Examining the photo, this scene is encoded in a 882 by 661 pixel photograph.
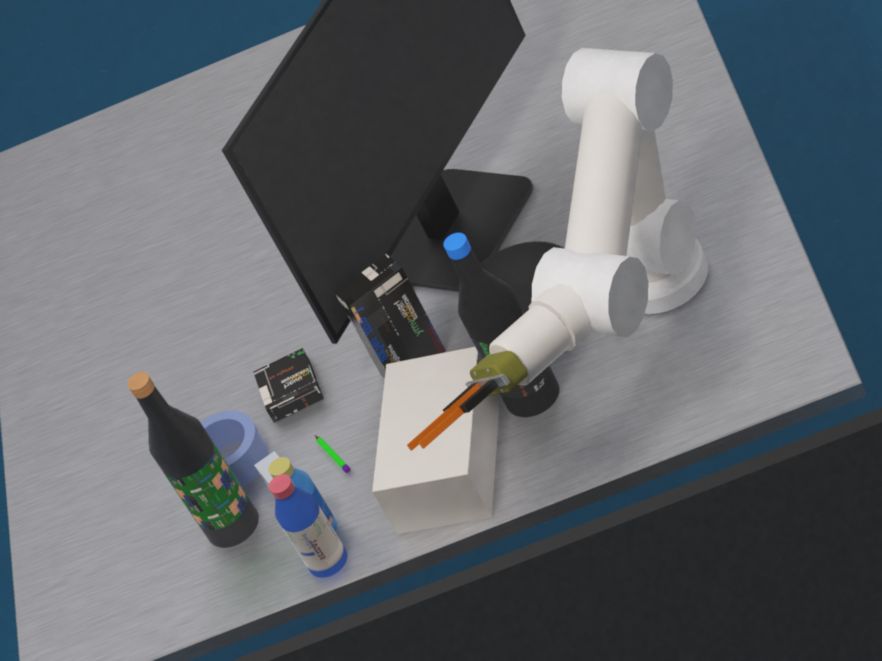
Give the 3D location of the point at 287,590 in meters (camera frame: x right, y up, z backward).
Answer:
(-0.199, -0.338, -3.463)

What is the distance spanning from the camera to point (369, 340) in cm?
357.4

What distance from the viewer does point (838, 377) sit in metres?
3.375

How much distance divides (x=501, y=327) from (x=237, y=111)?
94.5 cm

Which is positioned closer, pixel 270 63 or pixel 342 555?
pixel 342 555

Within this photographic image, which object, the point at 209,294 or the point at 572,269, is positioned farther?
the point at 209,294

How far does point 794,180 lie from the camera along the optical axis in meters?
4.729

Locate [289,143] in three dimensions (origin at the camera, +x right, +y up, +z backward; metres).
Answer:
(-0.195, 0.242, -3.455)

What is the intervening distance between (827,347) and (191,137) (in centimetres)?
121.8

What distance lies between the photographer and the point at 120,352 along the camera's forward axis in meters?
3.900

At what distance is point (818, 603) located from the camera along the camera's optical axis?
3.081m

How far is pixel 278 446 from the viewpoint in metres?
3.650

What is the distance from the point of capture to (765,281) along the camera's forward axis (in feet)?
11.592

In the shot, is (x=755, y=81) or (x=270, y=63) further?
(x=755, y=81)

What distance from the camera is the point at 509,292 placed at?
3406 mm

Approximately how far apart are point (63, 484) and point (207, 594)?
35.5 cm

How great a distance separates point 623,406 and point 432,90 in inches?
21.85

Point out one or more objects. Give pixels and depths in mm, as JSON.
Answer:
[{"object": "bottle", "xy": [195, 468], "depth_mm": 3447}]
